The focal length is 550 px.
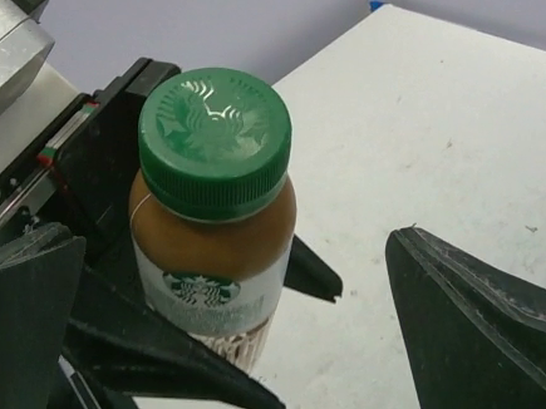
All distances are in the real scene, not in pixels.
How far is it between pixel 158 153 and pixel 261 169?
2.6 centimetres

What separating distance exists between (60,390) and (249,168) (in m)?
0.50

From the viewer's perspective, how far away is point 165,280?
0.17 meters

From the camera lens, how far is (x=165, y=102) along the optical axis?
14.1cm

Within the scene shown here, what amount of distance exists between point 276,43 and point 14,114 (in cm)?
74.7

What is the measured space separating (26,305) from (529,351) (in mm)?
93

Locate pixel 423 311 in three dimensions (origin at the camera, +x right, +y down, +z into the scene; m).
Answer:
(0.034, 0.024, 0.126)

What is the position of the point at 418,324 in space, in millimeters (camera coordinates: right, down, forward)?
(33, 28, 130)

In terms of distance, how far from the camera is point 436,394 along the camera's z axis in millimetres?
119

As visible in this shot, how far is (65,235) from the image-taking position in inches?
5.45

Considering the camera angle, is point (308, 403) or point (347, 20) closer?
point (308, 403)

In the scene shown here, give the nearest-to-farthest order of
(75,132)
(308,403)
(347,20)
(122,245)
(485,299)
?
(485,299) → (75,132) → (122,245) → (308,403) → (347,20)

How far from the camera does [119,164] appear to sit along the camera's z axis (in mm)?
210

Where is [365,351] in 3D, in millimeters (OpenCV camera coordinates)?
(88, 141, 538)

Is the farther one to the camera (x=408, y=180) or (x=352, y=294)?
(x=408, y=180)

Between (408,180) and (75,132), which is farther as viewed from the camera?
(408,180)

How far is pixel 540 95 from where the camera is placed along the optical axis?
0.71 meters

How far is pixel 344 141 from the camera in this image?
74.2cm

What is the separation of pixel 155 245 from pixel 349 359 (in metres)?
0.42

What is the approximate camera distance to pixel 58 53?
0.67 m

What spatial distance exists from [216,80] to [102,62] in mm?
625

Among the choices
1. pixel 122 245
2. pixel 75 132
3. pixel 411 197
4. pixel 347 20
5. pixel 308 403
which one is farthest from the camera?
pixel 347 20

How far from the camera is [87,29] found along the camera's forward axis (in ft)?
2.21
